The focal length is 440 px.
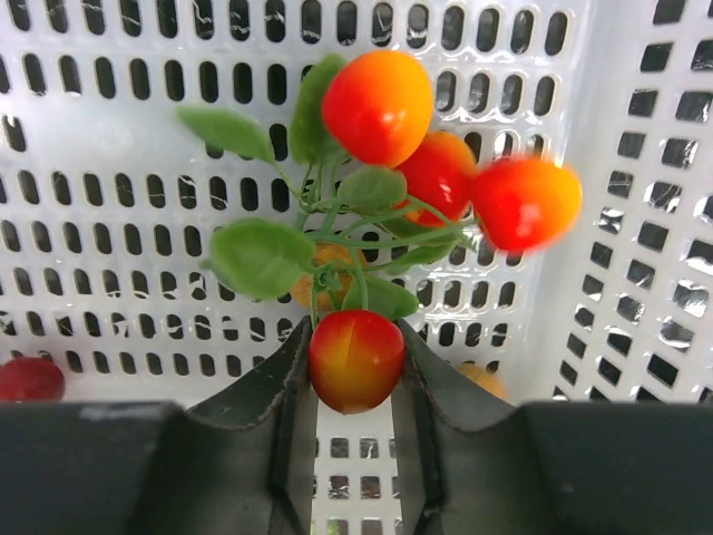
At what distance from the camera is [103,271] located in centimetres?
14.7

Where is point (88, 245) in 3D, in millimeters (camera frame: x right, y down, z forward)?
(-90, -9, 143)

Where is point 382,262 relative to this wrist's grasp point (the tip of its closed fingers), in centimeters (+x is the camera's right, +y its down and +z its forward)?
(0.9, -2.3, -0.6)

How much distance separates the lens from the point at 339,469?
0.19 metres

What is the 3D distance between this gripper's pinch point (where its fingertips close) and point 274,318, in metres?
0.03

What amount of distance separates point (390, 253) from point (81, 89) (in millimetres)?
103

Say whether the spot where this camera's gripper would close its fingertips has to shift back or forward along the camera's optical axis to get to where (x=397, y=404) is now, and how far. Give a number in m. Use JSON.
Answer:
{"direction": "back", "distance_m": 0.034}

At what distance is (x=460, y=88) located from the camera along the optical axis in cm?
12.6

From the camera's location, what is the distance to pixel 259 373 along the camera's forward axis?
95 millimetres

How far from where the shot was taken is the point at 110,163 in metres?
0.13

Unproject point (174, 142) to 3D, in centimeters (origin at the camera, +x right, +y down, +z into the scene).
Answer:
(-5.6, -3.9, 13.1)

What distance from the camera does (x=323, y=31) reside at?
119 mm

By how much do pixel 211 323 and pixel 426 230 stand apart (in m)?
0.08

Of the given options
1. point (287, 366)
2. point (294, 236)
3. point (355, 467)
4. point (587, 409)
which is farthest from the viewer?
point (355, 467)

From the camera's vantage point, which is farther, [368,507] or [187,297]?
[368,507]

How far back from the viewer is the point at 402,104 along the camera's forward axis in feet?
0.35

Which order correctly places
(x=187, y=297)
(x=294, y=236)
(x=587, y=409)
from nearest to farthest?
(x=587, y=409), (x=294, y=236), (x=187, y=297)

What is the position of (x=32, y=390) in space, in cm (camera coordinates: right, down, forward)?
(-11.8, 4.2, 15.5)

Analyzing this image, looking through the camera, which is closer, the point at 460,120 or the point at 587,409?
the point at 587,409

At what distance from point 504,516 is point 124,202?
5.51 inches

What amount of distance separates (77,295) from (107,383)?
0.121ft

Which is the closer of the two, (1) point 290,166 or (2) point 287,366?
(2) point 287,366

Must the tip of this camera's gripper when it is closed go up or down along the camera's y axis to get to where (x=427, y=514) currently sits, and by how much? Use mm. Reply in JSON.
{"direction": "down", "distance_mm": 20}

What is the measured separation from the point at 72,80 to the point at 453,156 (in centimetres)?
11.1

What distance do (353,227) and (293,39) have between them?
55mm

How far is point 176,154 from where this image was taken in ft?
0.43

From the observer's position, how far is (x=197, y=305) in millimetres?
152
